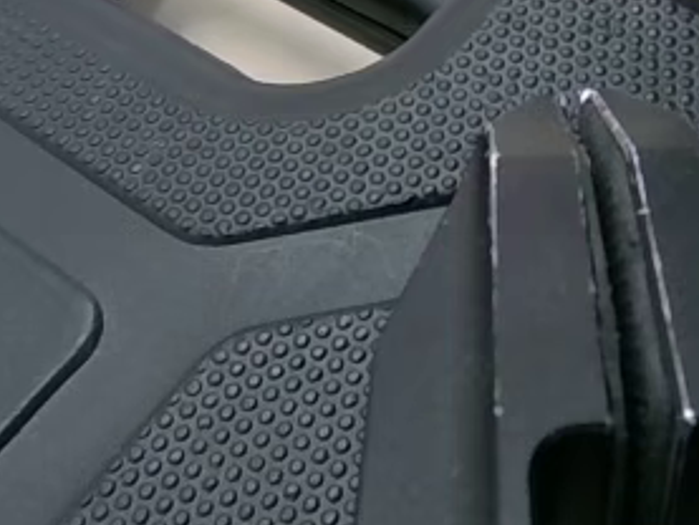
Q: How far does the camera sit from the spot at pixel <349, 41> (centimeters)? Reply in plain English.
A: In this image, the depth of the spot at pixel <349, 41> is roughly 18.5 centimeters.
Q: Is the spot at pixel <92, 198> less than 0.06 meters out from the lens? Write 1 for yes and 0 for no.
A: 0
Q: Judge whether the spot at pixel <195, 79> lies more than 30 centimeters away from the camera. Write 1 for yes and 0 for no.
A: 0
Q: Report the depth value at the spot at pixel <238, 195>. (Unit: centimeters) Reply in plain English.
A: From the viewpoint of this photo, the spot at pixel <238, 195> is 10.8 centimeters away.
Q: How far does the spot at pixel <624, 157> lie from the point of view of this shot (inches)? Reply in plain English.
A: The z-distance from the camera to the spot at pixel <624, 157> is 3.2 inches.
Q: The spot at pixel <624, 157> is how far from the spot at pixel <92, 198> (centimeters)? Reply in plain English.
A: Measured in 3D, the distance from the spot at pixel <92, 198> to the spot at pixel <624, 157> is 5.9 centimeters.
